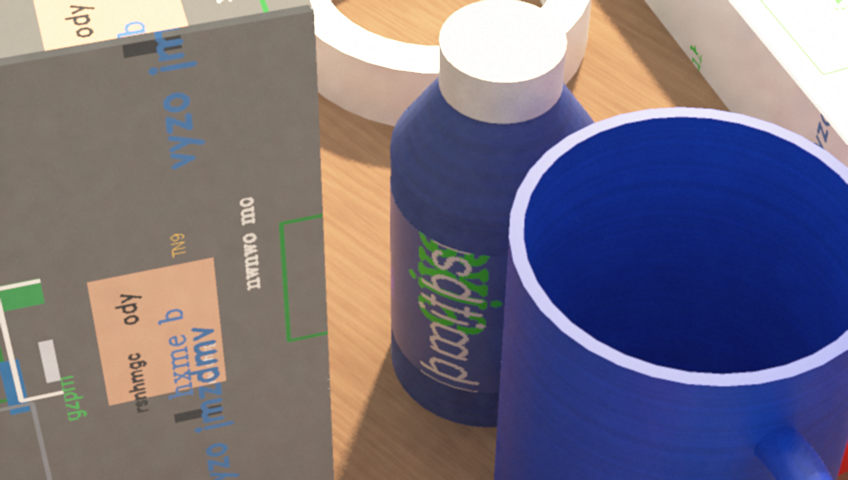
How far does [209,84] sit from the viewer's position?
0.964ft

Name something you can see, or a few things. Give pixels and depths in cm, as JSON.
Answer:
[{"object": "bottle", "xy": [469, 198], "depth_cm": 44.5}]

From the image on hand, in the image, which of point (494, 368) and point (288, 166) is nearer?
point (288, 166)

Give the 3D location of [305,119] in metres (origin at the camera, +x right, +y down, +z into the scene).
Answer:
(-0.019, -0.020, 0.305)

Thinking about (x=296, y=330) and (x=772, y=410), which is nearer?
(x=296, y=330)

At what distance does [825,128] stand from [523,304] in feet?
0.59

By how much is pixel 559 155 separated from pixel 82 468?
128 millimetres

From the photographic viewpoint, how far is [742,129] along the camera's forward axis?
42.1 cm

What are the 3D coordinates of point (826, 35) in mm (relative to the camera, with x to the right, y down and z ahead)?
(121, -61, 558)

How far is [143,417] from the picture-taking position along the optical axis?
1.139ft

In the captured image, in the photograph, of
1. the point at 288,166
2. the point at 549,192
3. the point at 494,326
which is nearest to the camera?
the point at 288,166

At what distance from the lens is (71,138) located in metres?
0.29

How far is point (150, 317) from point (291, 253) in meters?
0.03

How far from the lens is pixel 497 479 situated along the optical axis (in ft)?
1.47

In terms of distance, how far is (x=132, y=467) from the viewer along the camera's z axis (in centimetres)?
35.7

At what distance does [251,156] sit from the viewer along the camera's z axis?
1.009 ft

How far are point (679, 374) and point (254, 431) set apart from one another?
0.09 m

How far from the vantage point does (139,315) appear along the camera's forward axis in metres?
0.33
